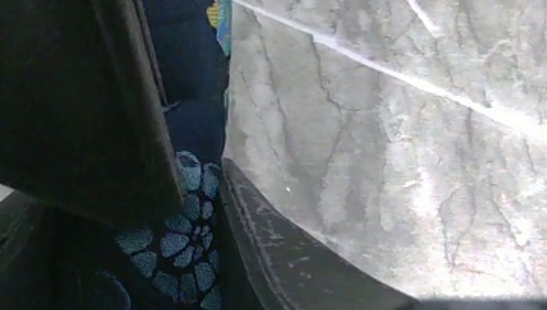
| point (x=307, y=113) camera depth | 0.156 m. |
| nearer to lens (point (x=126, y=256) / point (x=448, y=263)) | Point (x=126, y=256). |
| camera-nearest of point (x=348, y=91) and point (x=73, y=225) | Point (x=73, y=225). |
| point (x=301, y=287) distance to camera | 0.079 m. |
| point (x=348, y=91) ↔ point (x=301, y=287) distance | 0.084 m. |
